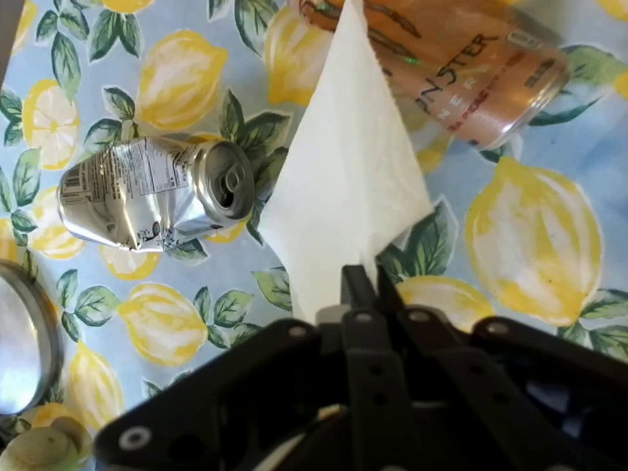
The point at (335,252) appears at a camera distance of 18.3 cm.
The towel at (347,170) sits 17.7 cm from the camera.
The straight-line distance between the crushed silver can at (147,193) and the towel at (347,170) is 21.2 cm.
The depth at the crushed silver can at (147,193) is 34.2 cm.
From where the picture was taken, the orange can at (462,78) is about 23.3 cm away.
The depth at the point at (371,201) is 17.3 cm.
Between the point at (57,83) and the point at (335,252), the distance is 35.1 cm.
In camera coordinates, the point at (129,129) has a depth of 38.2 cm.
